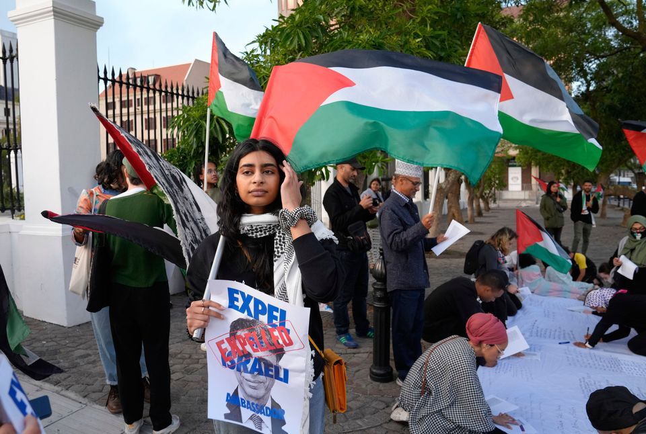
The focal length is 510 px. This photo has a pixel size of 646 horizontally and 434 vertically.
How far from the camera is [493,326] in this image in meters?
3.45

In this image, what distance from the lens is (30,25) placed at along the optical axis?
5906 millimetres

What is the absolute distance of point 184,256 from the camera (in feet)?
7.70

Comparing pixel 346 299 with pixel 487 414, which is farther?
pixel 346 299

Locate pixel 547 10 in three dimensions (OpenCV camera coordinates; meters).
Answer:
(5.51, -5.08, 12.57)

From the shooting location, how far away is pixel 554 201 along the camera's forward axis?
1127cm

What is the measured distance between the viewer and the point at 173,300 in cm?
758

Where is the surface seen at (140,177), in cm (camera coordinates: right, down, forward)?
(-103, -23, 289)

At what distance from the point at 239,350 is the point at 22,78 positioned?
5556mm

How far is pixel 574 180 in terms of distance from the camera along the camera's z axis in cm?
2958

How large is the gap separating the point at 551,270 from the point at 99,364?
6.72m

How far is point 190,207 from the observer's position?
247cm

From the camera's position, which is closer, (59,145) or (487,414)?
(487,414)

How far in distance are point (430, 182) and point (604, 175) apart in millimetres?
8943

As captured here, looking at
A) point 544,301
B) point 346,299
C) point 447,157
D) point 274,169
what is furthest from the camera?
point 544,301

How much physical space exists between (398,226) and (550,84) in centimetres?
172

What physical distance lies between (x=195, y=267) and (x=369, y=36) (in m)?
4.42

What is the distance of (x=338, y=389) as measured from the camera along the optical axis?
2.22 m

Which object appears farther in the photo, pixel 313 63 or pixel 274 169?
pixel 313 63

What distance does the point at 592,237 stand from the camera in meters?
17.1

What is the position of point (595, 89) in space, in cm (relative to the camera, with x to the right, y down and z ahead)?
(845, -398, 1590)

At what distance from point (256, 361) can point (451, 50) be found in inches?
225

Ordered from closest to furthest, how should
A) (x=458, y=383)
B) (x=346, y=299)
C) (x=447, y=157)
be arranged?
(x=447, y=157) < (x=458, y=383) < (x=346, y=299)
